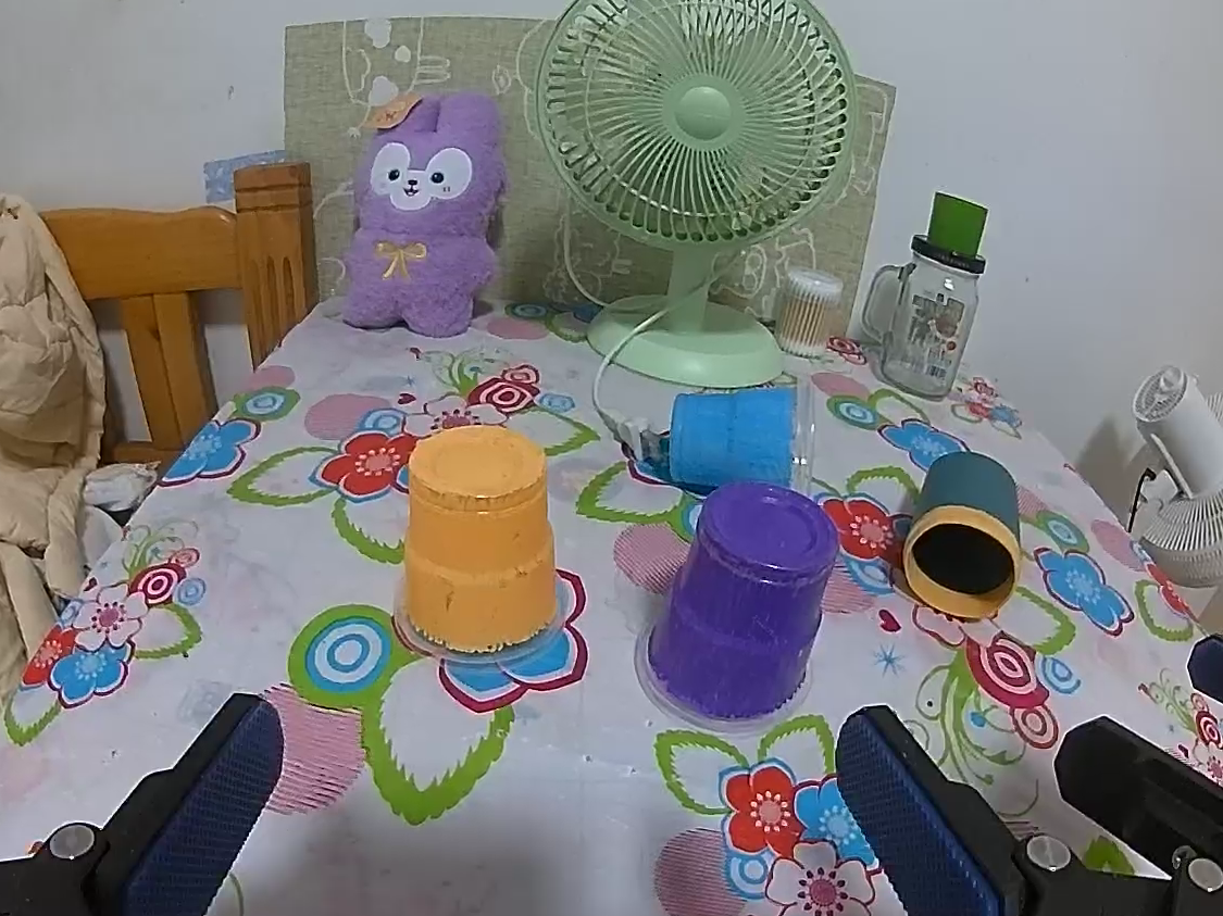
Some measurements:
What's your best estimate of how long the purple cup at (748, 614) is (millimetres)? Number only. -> 95
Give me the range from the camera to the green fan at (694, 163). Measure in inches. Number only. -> 15.3
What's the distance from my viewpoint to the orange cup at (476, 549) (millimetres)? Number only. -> 247
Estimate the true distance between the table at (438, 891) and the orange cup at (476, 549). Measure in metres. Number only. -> 0.124
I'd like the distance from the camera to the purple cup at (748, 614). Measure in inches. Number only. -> 8.9
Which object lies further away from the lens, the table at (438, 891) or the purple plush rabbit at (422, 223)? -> purple plush rabbit
